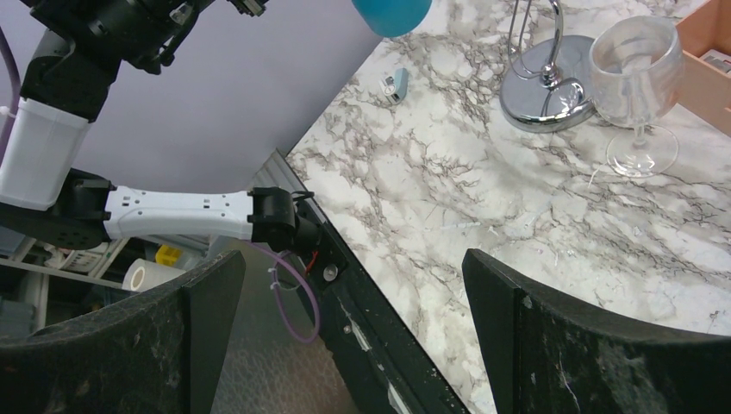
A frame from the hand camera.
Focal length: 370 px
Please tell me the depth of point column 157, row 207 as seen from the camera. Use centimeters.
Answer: 51 centimeters or so.
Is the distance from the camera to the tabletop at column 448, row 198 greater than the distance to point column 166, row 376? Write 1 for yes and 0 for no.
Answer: 1
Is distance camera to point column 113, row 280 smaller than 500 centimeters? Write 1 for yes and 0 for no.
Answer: 1
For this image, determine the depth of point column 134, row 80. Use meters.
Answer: That's 0.65 meters.
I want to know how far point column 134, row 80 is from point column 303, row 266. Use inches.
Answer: Around 17 inches, point to point.
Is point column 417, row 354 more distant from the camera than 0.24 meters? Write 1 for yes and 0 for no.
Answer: 1
